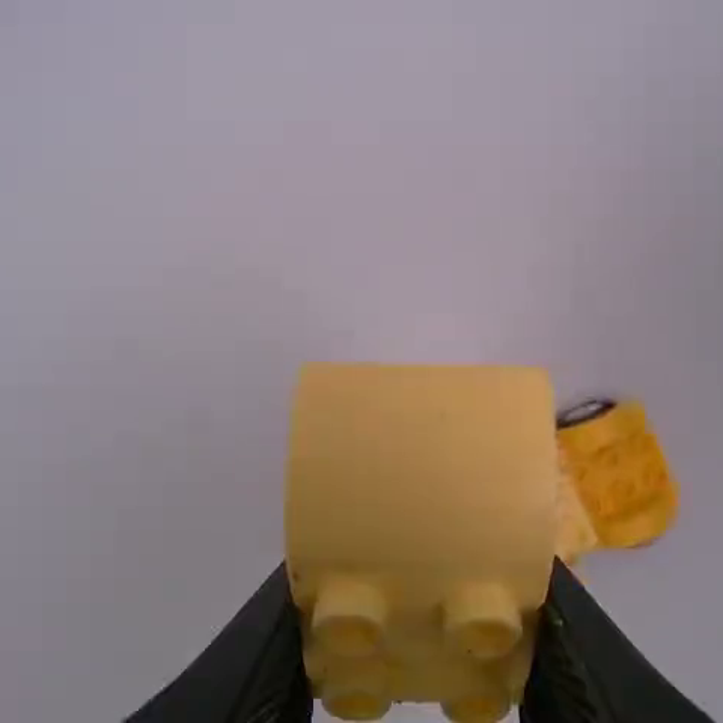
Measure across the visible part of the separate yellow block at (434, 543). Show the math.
Actual size ≈ 3.3 cm
Opposite edges: (287, 541), (558, 546)
Apparent size = √((558 − 287)² + (546 − 541)²) = 271 px
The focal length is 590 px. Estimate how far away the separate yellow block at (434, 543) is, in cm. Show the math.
Distance = focal length × actual size ÷ apparent size = 590 × 3.3 ÷ 271 = 7.2 cm
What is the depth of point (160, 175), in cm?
26.5
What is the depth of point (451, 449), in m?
0.070
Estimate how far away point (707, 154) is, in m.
0.295
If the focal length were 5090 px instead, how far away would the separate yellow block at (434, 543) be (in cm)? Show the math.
Distance = focal length × actual size ÷ apparent size = 5090 × 3.3 ÷ 271 = 62.0 cm
